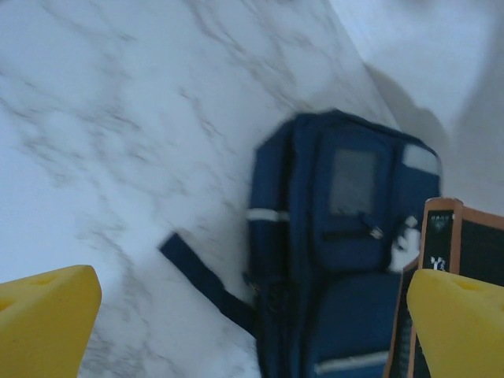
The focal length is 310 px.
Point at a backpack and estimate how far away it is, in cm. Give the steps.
Location: (342, 181)
Endpoints: (257, 355), (334, 110)
Size in the image = √((334 - 257)² + (355 - 110)²) = 257 px
Actual size ≈ 30.2 cm
Distance from the camera = focal length × actual size / size in the image = 310 × 30.2 / 257 = 36.4 cm
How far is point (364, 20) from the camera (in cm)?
49.7
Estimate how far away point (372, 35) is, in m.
0.51
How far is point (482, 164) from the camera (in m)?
0.56
